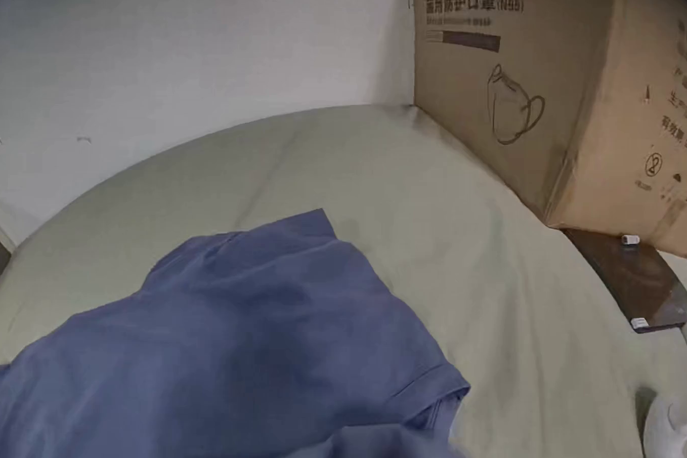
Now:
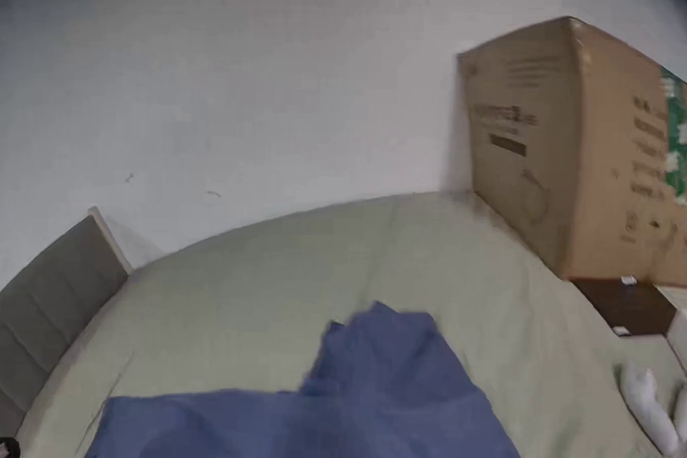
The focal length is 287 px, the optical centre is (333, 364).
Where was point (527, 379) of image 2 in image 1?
[507, 436]
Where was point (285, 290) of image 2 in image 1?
[124, 262]
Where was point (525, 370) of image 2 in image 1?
[504, 413]
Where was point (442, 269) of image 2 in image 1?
[358, 203]
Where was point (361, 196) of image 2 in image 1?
[264, 113]
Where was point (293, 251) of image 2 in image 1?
[155, 197]
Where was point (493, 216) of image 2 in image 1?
[441, 132]
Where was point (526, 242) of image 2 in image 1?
[492, 167]
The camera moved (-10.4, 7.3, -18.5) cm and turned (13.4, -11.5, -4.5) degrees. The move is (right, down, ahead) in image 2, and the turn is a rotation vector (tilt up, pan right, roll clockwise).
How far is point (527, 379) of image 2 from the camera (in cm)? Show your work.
Match in image 1: (507, 436)
Lens distortion: too large to triangulate
Depth ~ 30.8 cm
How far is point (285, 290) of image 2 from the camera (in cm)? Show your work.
Match in image 1: (124, 262)
Lens distortion: too large to triangulate
Depth ~ 56.0 cm
